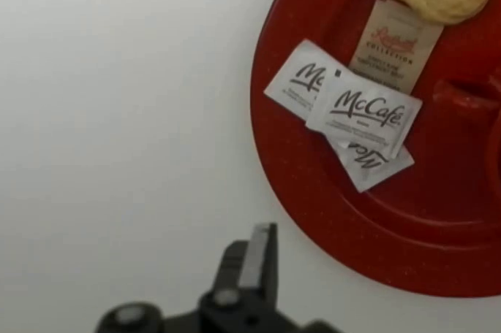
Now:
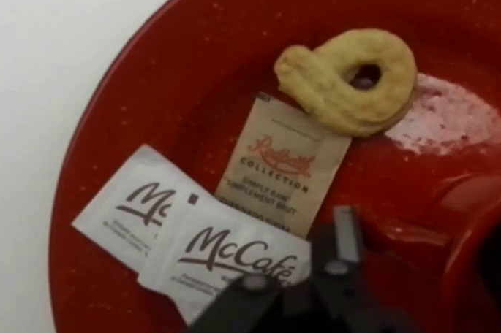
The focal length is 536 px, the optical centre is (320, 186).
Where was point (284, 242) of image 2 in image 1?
[396, 97]
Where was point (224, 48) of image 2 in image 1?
out of view
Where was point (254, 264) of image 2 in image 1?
[377, 112]
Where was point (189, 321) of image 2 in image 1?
[335, 149]
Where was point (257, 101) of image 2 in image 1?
[377, 1]
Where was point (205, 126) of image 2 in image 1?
[342, 22]
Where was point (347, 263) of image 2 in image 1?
on the gripper
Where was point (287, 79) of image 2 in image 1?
out of view
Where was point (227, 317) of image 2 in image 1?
on the gripper
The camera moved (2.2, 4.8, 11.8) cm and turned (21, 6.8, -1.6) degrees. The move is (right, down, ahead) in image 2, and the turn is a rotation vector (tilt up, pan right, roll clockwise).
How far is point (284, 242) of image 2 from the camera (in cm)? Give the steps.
Match in image 1: (396, 97)
Lens distortion: small
Corrected for the turn = (396, 97) rotated by (-21, -6.8, 1.6) degrees = (331, 297)
Parallax in y = 297 - 242 = 55 px
Pixels from centre = 297 - 186 = 111 px
Depth = (focal length × move down - pixels from centre × move ahead) / parallax = (536 × 4.8 - 111 × 11.8) / 55 = (2572.8 - 1309.8) / 55 = 1263 / 55 = 23.0 cm
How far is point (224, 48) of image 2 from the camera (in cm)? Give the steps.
Match in image 1: out of view, so can't triangulate
Estimated depth ≈ 21.3 cm
